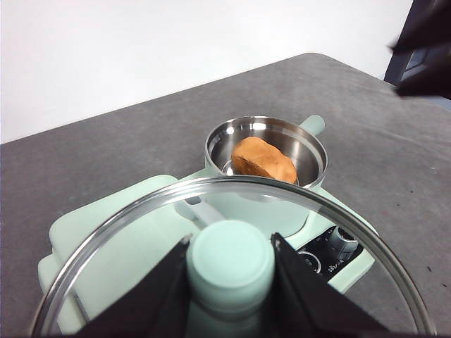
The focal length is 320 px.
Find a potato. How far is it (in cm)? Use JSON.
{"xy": [256, 158], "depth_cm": 40.2}
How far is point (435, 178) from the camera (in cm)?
61.7
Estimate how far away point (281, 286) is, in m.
0.098
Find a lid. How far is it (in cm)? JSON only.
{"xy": [124, 248], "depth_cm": 34.9}
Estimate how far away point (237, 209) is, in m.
0.377
